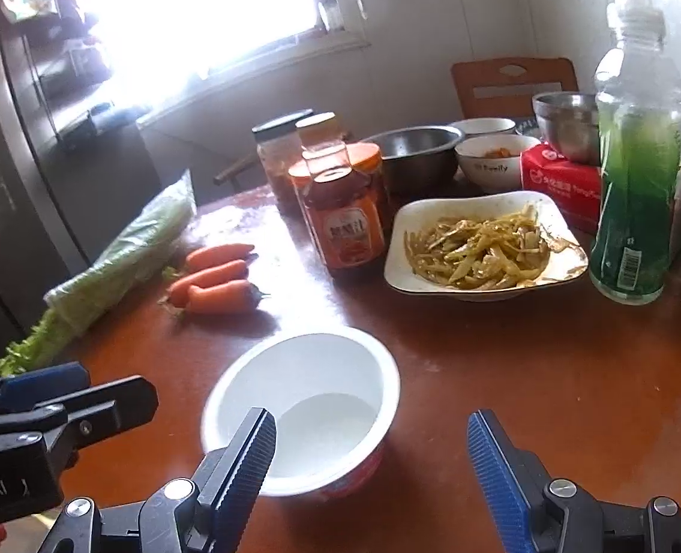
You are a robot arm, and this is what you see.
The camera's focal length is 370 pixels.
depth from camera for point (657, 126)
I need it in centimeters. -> Depth: 15.6 centimeters.
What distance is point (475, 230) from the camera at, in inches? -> 12.6 inches or so.
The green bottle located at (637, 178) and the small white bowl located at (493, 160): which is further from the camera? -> It would be the small white bowl.
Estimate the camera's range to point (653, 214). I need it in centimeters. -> Close to 18.2 centimeters.
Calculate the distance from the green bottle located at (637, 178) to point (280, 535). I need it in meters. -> Looks like 0.313 meters.
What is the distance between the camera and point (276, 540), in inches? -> Close to 6.6 inches.
